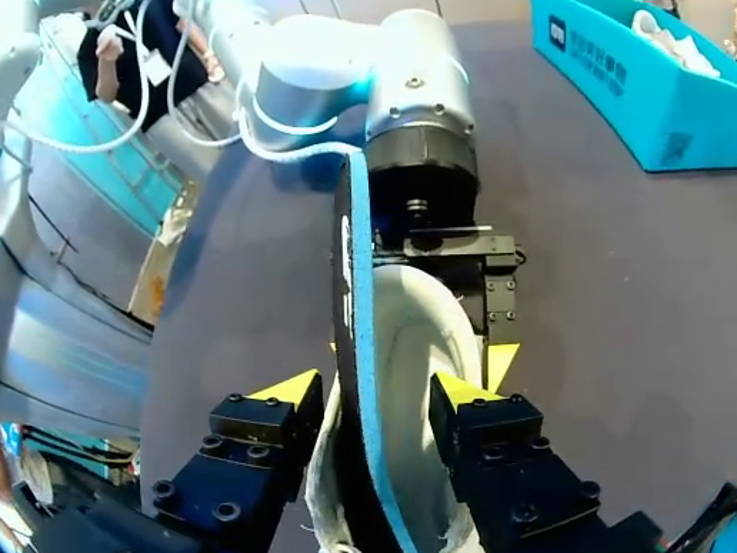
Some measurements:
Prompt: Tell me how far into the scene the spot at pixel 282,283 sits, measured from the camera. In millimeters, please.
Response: 299 millimeters.

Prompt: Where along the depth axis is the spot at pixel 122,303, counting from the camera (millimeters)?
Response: 1625 millimeters.

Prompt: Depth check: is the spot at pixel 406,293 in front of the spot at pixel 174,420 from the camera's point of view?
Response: Yes.

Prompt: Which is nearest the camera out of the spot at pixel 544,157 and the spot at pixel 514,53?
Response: The spot at pixel 544,157.

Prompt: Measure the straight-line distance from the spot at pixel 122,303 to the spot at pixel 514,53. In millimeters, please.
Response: 2466 millimeters.

